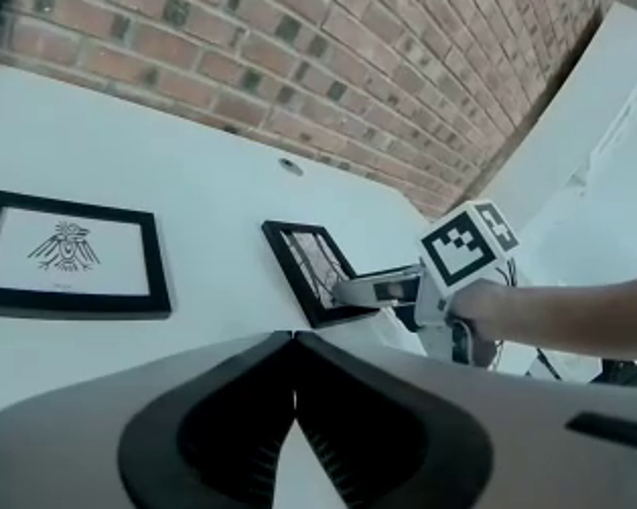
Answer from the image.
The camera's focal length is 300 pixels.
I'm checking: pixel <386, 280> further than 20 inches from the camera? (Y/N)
N
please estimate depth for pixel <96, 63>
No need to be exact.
14 inches
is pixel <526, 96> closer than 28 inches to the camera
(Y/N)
N
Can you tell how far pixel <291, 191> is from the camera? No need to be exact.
21 inches
